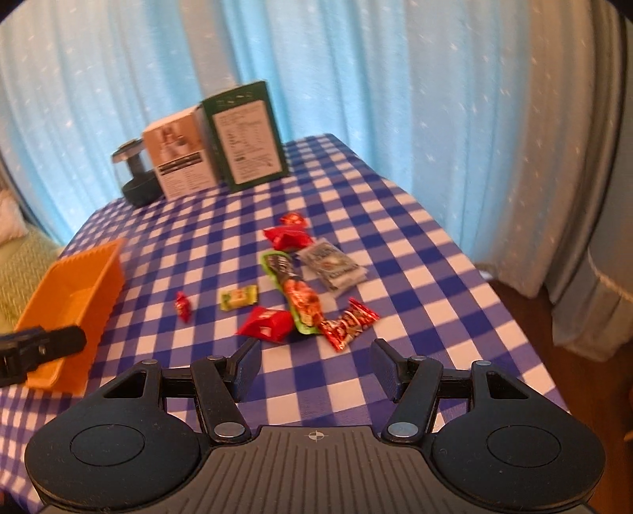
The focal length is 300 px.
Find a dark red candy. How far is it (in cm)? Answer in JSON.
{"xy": [271, 325], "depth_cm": 27.8}
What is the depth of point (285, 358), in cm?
27.7
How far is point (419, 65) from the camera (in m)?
0.624
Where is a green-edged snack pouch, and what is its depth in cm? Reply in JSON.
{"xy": [302, 299], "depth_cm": 28.8}
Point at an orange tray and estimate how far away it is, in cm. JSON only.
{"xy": [78, 291], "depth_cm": 43.0}
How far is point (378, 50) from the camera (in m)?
0.619
